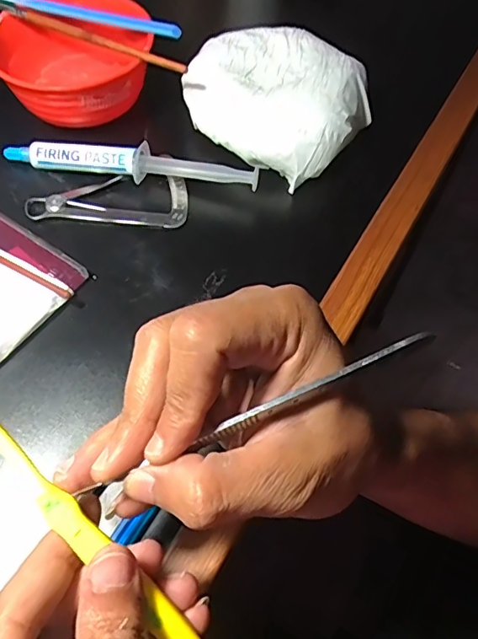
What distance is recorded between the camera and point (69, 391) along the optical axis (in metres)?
0.268

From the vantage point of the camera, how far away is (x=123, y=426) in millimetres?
177

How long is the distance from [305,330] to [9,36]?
0.318 m

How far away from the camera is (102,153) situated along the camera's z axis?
0.328 metres

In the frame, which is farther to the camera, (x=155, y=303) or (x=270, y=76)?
(x=270, y=76)

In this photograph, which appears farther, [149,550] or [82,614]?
[149,550]

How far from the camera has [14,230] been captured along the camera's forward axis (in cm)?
31.4

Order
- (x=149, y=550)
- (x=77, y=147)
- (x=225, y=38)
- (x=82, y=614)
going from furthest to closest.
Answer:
1. (x=225, y=38)
2. (x=77, y=147)
3. (x=149, y=550)
4. (x=82, y=614)

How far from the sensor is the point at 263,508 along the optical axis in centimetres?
17.1

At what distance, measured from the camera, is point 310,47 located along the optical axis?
357 mm

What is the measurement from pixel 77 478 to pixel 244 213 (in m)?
0.220

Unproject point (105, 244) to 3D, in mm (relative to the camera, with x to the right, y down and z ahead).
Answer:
(-82, -46, 314)

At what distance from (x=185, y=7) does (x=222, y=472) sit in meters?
0.622

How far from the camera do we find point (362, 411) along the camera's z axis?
0.197 m

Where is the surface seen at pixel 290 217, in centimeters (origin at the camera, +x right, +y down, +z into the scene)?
(3.5, -6.9, 34.3)

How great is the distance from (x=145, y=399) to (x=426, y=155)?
0.876 ft

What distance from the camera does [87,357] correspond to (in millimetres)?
279

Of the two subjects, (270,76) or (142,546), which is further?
(270,76)

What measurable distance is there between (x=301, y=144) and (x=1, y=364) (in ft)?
0.724

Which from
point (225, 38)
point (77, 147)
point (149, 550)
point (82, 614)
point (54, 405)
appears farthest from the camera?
point (225, 38)

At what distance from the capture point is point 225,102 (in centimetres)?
33.9

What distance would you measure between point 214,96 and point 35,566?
292 millimetres

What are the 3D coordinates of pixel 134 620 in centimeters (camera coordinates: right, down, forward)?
(-3.3, 9.5, 16.2)
